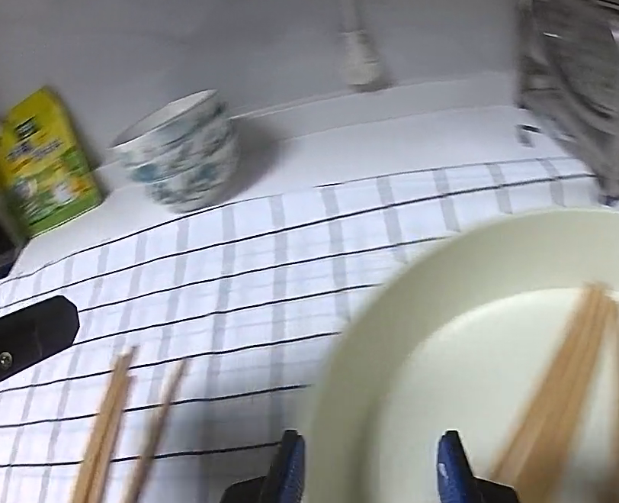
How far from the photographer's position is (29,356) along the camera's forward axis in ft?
0.43

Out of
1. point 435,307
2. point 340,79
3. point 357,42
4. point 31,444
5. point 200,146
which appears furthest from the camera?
point 340,79

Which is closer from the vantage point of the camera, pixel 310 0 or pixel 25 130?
pixel 310 0

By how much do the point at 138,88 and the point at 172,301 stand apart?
29.5 cm

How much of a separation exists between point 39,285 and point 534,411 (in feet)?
1.61

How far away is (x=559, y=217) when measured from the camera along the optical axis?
0.24m

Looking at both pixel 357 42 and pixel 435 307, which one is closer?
pixel 435 307

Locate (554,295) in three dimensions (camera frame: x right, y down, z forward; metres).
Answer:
(0.152, 0.023, 0.263)

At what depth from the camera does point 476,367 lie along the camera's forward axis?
0.24 meters

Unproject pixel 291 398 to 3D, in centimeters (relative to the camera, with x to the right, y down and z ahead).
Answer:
(-1.2, 9.2, 28.7)

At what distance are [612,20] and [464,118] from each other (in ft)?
0.81

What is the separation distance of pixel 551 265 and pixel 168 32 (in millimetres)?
464

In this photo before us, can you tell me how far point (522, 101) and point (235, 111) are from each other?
0.34 m

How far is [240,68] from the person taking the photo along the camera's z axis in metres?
0.52

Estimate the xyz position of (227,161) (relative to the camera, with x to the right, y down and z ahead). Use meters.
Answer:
(-0.084, -0.093, 0.471)

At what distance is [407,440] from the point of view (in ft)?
0.72

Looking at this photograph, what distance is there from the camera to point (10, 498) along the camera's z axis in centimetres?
27.6

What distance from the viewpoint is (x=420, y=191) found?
1.256ft

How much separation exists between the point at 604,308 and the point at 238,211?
311mm

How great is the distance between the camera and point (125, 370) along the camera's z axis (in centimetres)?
34.1

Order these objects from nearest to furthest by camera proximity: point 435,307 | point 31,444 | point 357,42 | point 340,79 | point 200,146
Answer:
point 435,307
point 31,444
point 200,146
point 357,42
point 340,79

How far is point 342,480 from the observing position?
20.5cm

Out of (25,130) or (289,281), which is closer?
(289,281)
